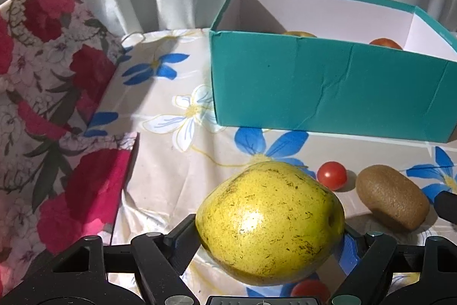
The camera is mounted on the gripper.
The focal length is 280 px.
Operator: Measured side to side, is the yellow pear near (x=271, y=223) larger than 2.6 centimeters? Answer in JSON.
Robot: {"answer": true}
Operator: Is the small red tomato near (x=332, y=175) farther from the camera than the kiwi near (x=395, y=201), or is it the other way around? Answer in JSON.
Robot: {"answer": "small red tomato"}
